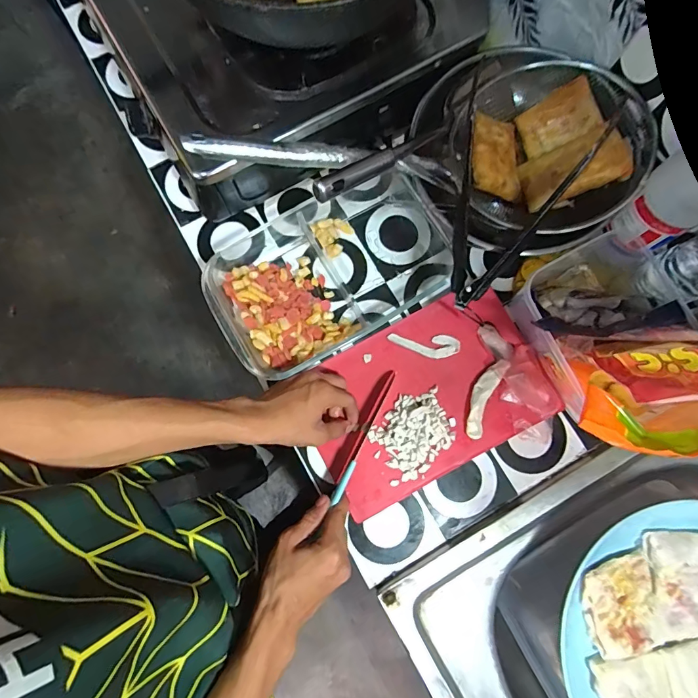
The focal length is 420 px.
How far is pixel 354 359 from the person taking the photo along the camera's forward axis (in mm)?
514

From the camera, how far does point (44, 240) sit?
146.1cm

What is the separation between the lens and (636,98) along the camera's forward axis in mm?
453

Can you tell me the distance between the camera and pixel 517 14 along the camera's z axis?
0.54 meters

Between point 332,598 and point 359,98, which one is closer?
point 359,98

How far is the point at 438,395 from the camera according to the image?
19.82 inches

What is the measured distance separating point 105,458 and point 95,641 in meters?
0.15

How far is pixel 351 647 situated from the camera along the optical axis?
1.19 meters

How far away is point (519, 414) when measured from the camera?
0.49 m

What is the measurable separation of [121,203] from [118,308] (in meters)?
0.38

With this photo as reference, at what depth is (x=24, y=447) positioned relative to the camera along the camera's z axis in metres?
0.30

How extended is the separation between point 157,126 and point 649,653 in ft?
2.51

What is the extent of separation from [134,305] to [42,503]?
1277 mm

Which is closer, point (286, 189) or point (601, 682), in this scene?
point (601, 682)

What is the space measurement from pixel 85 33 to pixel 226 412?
2.178 ft

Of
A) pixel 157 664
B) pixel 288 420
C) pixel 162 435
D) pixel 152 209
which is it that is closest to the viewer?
pixel 157 664

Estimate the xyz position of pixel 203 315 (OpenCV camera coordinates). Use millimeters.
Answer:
(-476, -108, 1373)

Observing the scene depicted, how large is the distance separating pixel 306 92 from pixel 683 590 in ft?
2.07

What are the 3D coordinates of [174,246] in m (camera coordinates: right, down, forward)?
(-0.589, -0.347, 1.424)

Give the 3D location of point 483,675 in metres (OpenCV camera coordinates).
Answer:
(0.143, 0.345, 0.446)

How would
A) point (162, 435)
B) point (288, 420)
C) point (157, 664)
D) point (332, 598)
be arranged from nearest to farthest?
1. point (157, 664)
2. point (162, 435)
3. point (288, 420)
4. point (332, 598)

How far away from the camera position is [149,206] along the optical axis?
4.825ft

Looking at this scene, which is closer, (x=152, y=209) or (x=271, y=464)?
(x=271, y=464)
